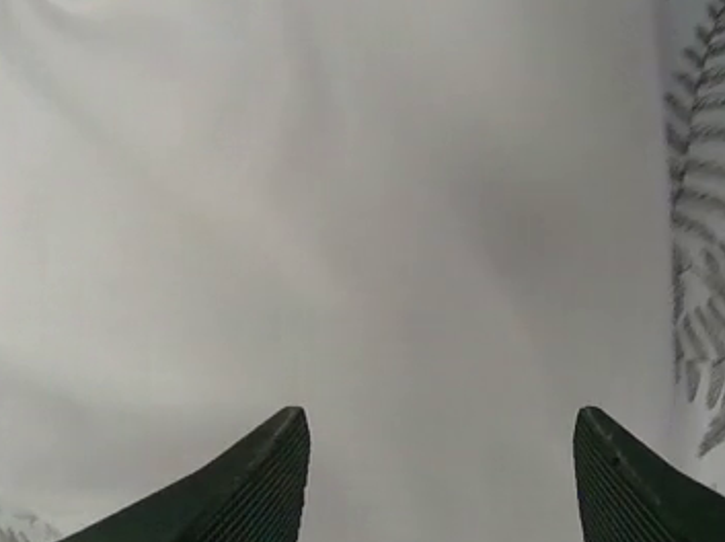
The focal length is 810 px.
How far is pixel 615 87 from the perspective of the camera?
0.587 feet

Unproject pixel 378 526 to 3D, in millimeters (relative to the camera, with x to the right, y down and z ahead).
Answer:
(5, 80, 250)

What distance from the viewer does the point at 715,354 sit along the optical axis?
19.0 cm

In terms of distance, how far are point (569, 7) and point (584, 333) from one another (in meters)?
0.079

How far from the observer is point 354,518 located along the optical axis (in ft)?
0.827

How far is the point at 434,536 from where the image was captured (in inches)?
9.56

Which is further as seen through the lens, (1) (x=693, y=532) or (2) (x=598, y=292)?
(2) (x=598, y=292)

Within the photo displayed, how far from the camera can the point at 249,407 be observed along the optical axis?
0.253 m

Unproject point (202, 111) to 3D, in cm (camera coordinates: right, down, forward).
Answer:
(-4.2, -4.2, 22.3)

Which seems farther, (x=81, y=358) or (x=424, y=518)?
(x=81, y=358)

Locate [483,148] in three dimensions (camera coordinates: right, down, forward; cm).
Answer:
(3.0, -2.9, 19.6)

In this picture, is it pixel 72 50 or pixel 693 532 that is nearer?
pixel 693 532

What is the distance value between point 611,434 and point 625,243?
80 mm

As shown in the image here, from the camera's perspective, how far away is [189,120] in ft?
0.739

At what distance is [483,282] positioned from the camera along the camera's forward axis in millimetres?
208

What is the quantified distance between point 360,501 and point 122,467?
89 millimetres

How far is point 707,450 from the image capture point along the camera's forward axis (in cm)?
19.9

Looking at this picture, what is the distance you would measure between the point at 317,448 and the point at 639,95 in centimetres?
14.0

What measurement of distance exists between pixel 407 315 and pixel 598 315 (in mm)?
52

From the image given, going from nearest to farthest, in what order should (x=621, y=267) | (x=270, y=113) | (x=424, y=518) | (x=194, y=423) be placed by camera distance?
(x=621, y=267), (x=270, y=113), (x=424, y=518), (x=194, y=423)

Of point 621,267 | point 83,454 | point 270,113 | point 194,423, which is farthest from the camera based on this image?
point 83,454

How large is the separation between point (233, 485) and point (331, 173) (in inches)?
4.87

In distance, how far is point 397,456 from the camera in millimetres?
237
